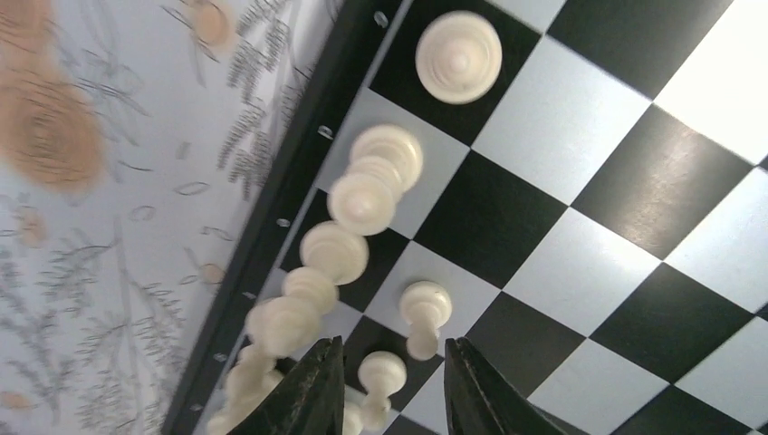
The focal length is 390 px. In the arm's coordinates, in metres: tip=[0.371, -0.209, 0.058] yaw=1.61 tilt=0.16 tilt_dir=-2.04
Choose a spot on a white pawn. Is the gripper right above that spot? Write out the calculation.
White pawn: at (425, 301)
Going straight down, the gripper lands at: (405, 295)
Gap right in the image ≈ 0.006 m
Gap up in the image ≈ -0.001 m
Image right, in the arm's axes = (cos(yaw), sin(yaw)) = (cos(1.61), sin(1.61)) = (-0.039, 0.999)
Image up, in the arm's axes = (-sin(yaw), cos(yaw)) = (-0.999, -0.039)
Move = gap right · image right + gap up · image up = 0.006 · (-0.039, 0.999) + (-0.001) · (-0.999, -0.039) = (0.001, 0.006) m
Goal = tip + move = (0.371, -0.209) + (0.001, 0.006) = (0.372, -0.203) m
Distance to move = √(0.001² + 0.006²) = 0.006 m
Lined up (within 0.02 m)? 0.006 < 0.02, so yes
